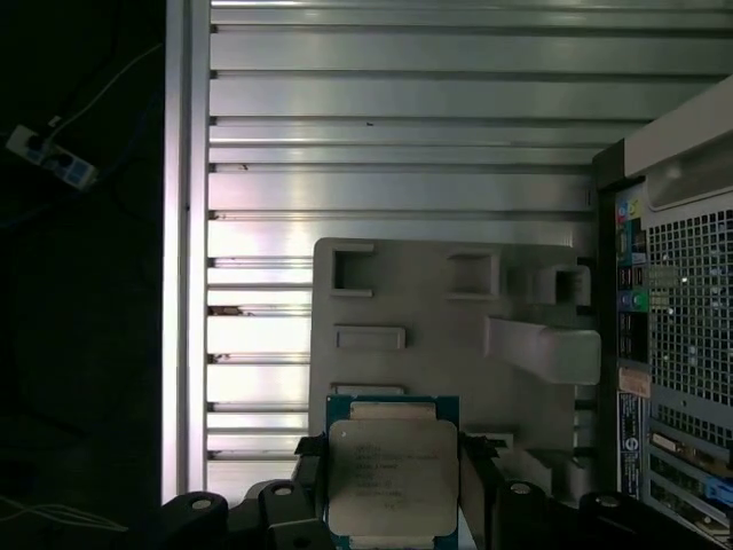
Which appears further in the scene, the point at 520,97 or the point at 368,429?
the point at 520,97

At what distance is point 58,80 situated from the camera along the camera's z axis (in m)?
1.199

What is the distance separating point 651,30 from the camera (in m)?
0.385

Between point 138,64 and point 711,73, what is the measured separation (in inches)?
50.86

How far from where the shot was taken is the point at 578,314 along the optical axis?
1.241 ft

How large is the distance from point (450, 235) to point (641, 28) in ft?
0.805

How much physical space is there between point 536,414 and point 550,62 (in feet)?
0.974

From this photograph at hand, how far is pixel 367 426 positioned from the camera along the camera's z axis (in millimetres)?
144

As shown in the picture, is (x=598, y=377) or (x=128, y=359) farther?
(x=128, y=359)

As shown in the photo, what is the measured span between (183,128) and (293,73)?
10.3 centimetres

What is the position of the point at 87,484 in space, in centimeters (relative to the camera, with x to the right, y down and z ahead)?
(-73.3, 53.5, 117.8)

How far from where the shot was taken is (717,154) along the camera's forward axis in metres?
0.258

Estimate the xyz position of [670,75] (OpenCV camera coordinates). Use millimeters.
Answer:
(261, -176, 384)

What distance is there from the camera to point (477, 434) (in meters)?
0.365

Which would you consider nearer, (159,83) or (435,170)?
(435,170)

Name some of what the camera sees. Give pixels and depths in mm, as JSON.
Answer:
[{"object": "slatted metal worktop", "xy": [401, 115], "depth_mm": 381}, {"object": "cpu", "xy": [392, 474], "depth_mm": 144}, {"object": "grey fixture", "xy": [447, 332], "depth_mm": 370}]

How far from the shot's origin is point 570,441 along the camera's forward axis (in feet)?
1.217

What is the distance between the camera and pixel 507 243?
1.242ft
